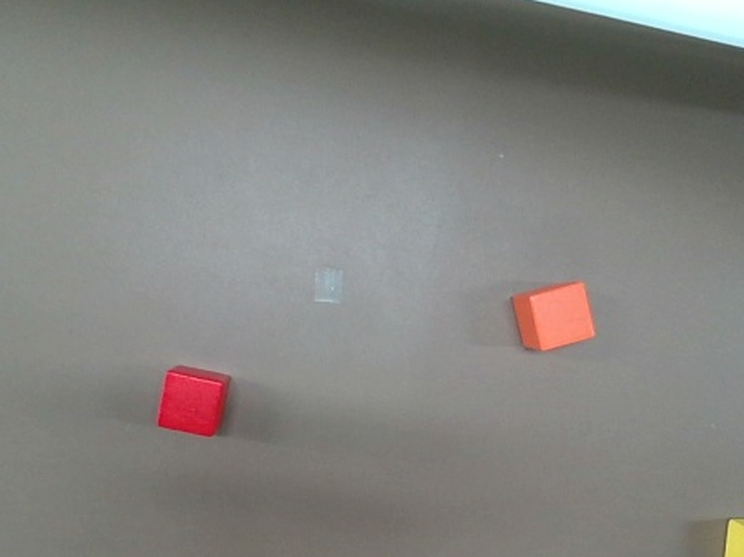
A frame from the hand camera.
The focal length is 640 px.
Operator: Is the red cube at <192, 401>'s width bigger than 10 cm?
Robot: no
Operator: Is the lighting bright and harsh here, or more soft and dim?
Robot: Soft and fairly dim
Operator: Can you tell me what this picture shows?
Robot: A red block and an orange block sit on a plain grey-brown surface with a small clear patch between them, while part of a yellow object peeks in at the bottom right corner and a pale, bright strip crosses the top right.
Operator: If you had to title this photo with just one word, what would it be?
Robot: Blocks
